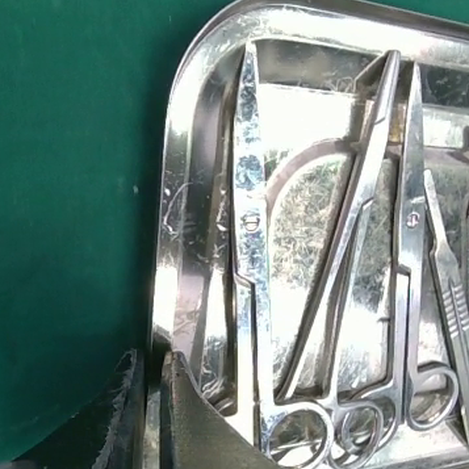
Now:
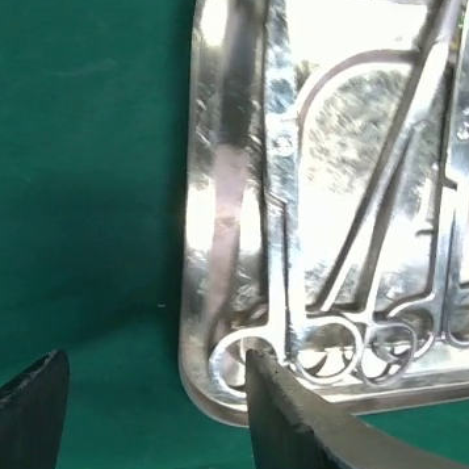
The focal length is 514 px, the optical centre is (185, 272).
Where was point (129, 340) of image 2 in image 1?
out of view
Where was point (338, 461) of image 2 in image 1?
on the gripper
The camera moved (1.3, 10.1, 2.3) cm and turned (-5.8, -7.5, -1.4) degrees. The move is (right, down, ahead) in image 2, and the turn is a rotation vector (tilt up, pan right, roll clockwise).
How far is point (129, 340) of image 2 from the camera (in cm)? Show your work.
Match in image 1: out of view, so can't triangulate
Depth ≈ 17.6 cm
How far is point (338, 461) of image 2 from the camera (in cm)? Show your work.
Match in image 1: it moves with the camera, so can't triangulate
Depth ≈ 7.0 cm
